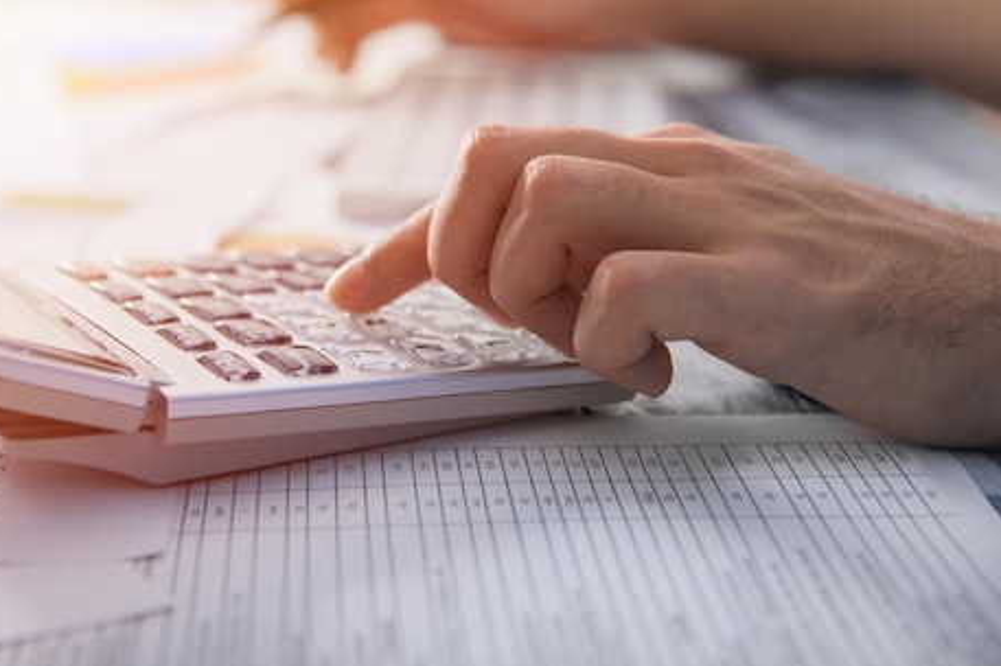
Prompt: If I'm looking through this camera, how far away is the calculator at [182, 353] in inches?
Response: About 15.3 inches

